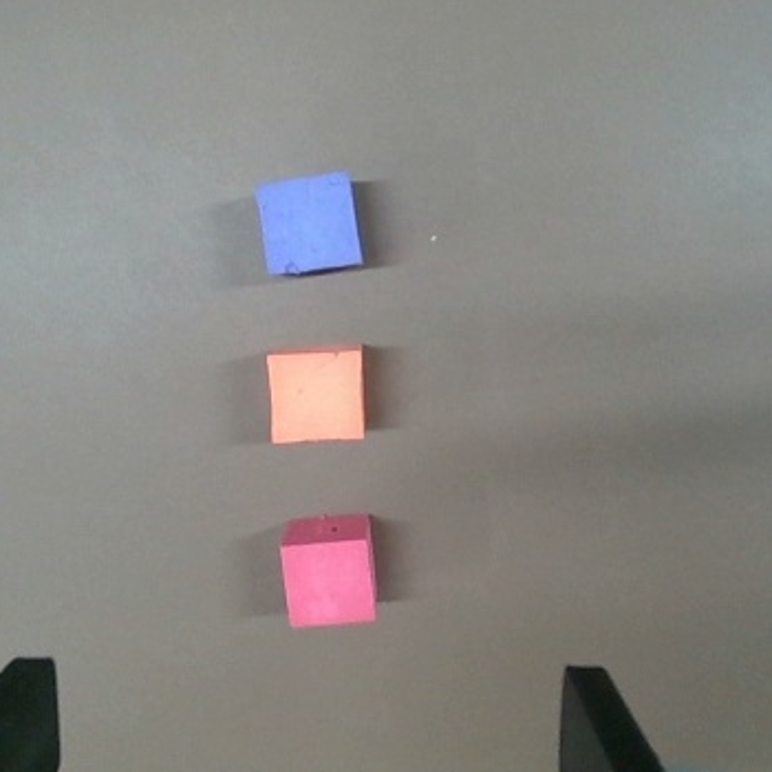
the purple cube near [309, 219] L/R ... Left
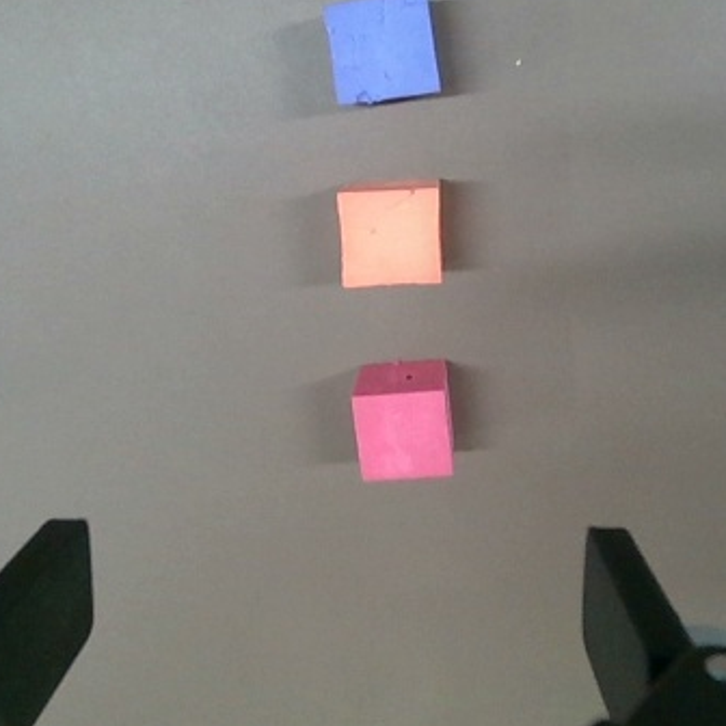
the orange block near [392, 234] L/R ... Right
